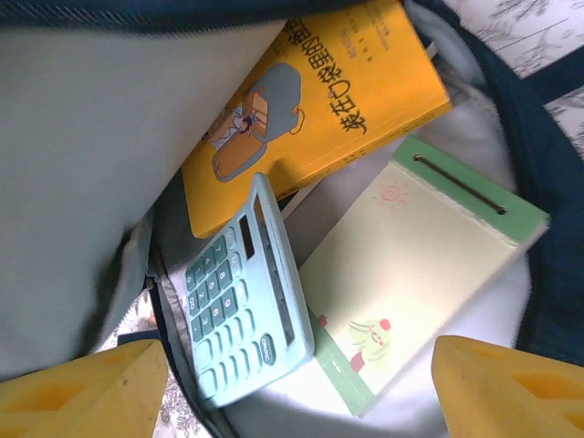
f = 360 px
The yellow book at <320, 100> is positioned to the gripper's right.
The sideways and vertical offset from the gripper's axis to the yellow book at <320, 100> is 1.8 cm to the right and 4.1 cm up.
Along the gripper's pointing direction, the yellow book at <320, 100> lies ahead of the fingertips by 18.9 cm.
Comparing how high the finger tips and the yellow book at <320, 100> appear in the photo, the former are lower.
